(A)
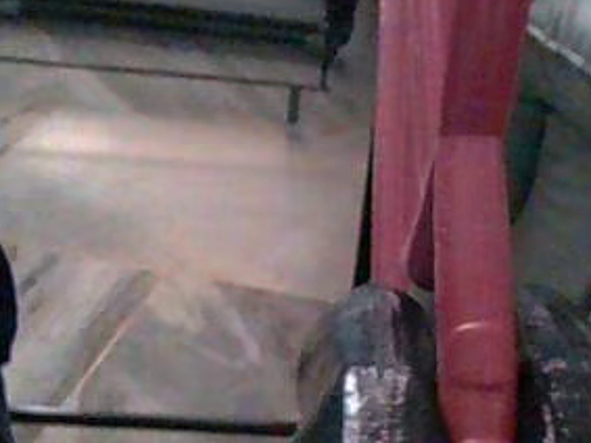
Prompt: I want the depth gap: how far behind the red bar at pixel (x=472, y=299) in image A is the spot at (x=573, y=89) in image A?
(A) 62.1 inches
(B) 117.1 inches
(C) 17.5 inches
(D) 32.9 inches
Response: C

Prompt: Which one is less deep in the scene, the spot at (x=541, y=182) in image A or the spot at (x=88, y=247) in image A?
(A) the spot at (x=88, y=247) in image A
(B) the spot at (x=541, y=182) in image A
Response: B

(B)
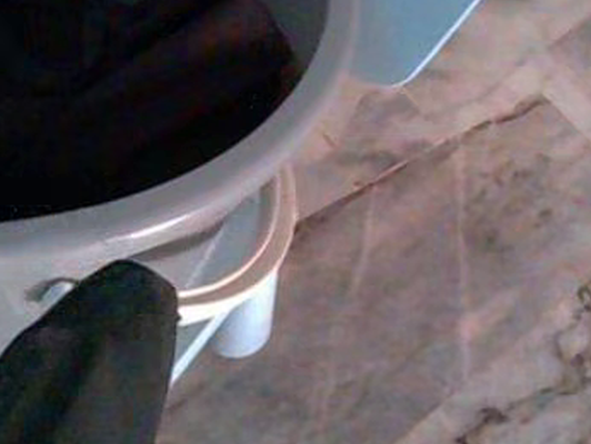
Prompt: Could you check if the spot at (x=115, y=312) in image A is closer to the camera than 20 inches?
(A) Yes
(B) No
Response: B

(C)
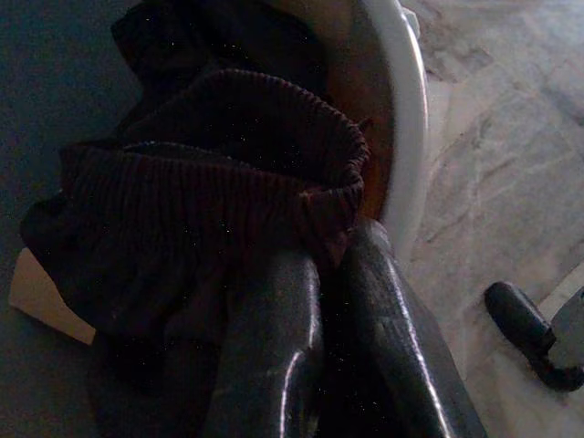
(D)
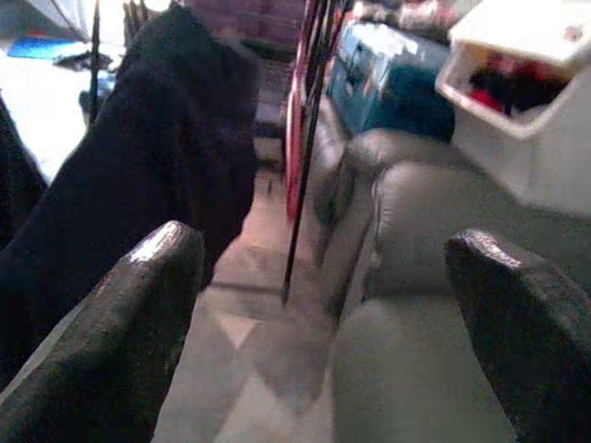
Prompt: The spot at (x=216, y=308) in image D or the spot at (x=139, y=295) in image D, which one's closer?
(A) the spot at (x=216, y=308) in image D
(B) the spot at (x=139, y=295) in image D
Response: B

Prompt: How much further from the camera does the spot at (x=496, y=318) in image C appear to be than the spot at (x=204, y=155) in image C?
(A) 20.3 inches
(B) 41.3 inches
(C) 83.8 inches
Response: A

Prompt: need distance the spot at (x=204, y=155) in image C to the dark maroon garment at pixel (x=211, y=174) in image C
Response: 0.5 inches

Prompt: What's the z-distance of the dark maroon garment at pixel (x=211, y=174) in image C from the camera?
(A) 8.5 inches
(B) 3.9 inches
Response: B

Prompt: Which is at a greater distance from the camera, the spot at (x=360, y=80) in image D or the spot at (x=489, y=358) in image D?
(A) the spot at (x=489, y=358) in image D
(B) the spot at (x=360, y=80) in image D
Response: B

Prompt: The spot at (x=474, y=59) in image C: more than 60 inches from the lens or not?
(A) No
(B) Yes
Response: A

